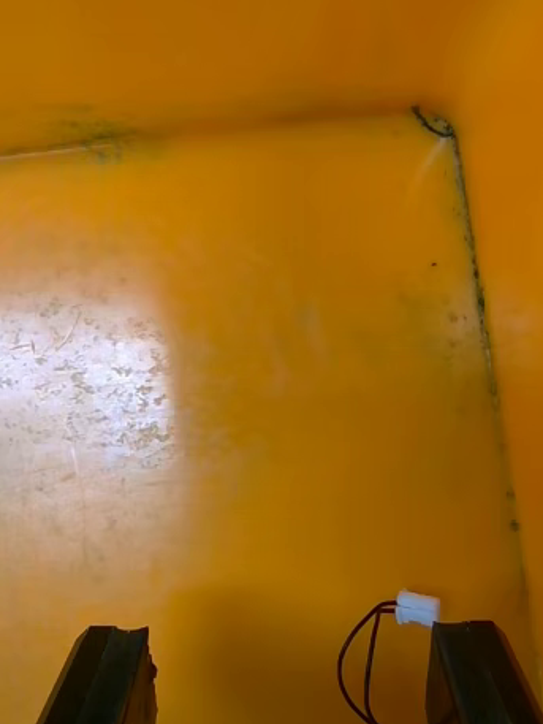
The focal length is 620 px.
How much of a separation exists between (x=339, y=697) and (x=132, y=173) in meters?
0.121

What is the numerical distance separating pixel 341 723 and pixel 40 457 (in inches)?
3.30

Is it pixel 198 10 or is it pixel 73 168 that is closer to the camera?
pixel 198 10

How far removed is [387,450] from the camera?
5.24 inches

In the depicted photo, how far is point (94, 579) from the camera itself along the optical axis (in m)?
0.132

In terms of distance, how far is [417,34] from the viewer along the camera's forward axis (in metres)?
0.115

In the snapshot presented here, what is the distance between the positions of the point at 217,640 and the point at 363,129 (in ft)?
0.379

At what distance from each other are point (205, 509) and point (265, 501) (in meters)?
0.013

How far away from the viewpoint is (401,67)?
0.124m

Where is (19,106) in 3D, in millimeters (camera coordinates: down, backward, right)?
(-51, -125, -50)

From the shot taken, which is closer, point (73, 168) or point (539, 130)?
point (539, 130)

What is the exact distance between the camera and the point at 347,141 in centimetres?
13.9

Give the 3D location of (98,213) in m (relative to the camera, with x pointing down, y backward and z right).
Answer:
(-0.033, -0.139, -0.038)

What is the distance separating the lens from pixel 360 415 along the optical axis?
0.439ft

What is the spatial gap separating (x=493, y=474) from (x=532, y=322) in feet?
0.118

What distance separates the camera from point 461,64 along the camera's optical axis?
0.122 metres

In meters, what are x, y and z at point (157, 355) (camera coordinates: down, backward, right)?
(-0.001, -0.136, -0.025)

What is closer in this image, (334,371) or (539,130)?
(539,130)

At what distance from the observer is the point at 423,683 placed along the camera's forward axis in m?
0.128

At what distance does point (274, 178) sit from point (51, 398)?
6.9 cm

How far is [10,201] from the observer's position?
14.0 centimetres
